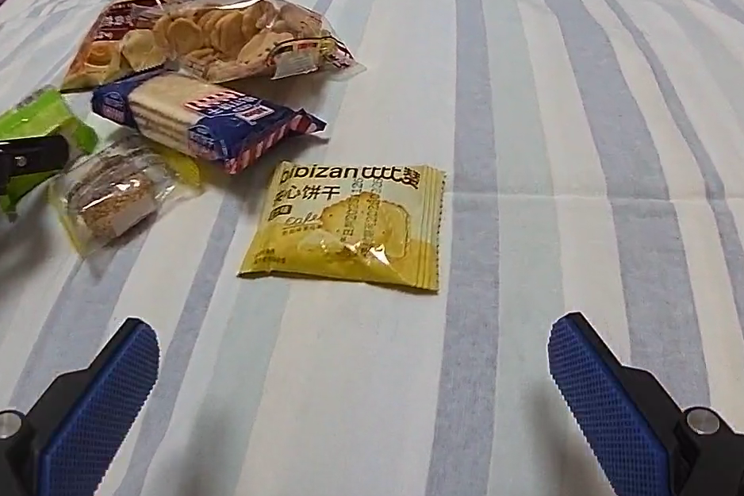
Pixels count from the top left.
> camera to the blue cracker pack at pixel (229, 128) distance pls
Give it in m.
~0.196 metres
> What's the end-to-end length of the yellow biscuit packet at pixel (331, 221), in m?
~0.069 metres
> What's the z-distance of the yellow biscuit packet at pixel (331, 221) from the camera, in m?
~0.177 metres
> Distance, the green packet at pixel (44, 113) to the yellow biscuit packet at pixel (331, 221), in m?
~0.187 metres
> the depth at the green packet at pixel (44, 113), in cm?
~23.8 centimetres
